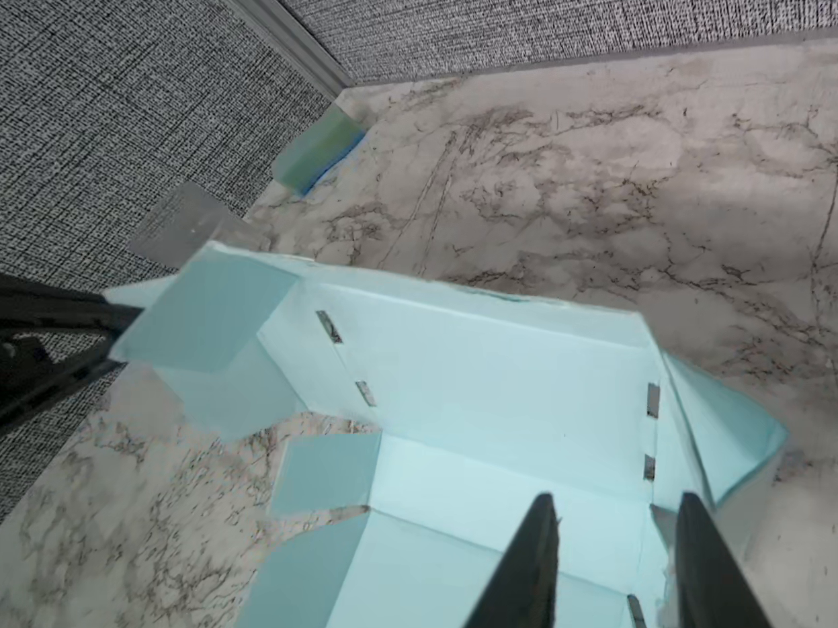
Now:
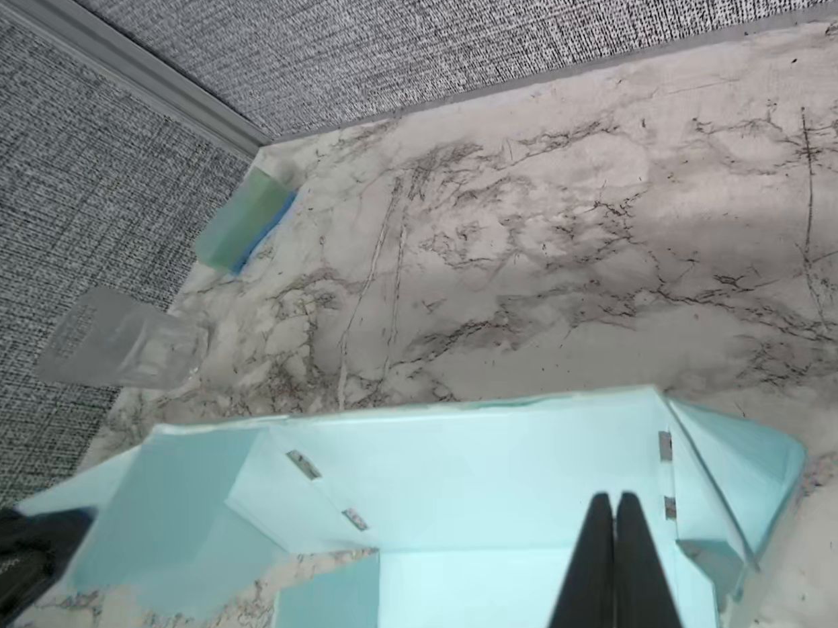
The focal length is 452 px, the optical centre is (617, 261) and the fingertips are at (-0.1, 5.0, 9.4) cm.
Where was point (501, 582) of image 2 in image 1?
[480, 492]
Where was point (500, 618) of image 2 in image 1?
[474, 522]
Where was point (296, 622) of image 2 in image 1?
[302, 467]
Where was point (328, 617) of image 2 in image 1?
[331, 471]
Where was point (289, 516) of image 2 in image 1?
[311, 373]
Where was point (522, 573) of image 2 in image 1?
[498, 489]
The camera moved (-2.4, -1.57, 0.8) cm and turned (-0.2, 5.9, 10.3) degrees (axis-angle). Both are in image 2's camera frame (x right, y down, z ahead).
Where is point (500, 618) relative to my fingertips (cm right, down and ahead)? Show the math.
In image 1: (474, 522)
Lens distortion: small, but non-square pixels can throw off triangulation
Estimated depth ≈ 22.0 cm
Right of the camera ≈ -5.6 cm
Down from the camera ≈ 16.3 cm
From the fingertips = (right, down, depth) − fingertips = (-5.6, 16.3, 22.0) − (-0.1, 5.0, 9.4) = (-5.5, 11.3, 12.6) cm
Between the fingers? no
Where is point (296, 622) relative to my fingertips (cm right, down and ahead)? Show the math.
In image 1: (302, 467)
Lens distortion: small, but non-square pixels can throw off triangulation
Estimated depth ≈ 20.1 cm
Right of the camera ≈ -14.2 cm
Down from the camera ≈ 15.1 cm
From the fingertips = (right, down, depth) − fingertips = (-14.2, 15.1, 20.1) − (-0.1, 5.0, 9.4) = (-14.1, 10.1, 10.7) cm
Between the fingers? no
